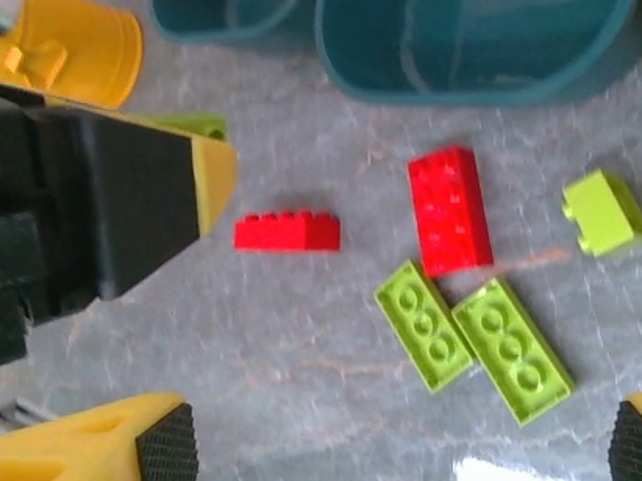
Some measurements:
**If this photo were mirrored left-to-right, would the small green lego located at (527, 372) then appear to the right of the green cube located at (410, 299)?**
no

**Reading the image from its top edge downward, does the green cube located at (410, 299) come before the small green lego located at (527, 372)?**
yes

